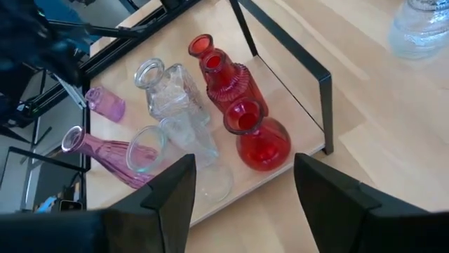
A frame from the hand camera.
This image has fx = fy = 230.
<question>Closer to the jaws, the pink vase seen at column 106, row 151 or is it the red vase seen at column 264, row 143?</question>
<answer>The red vase.</answer>
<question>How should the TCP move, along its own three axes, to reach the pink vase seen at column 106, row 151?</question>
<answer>Left: 16.4 cm / down: 8.1 cm / forward: 17.2 cm.</answer>
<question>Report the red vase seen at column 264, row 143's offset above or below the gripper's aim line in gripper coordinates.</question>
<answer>Down: 5.7 cm.</answer>
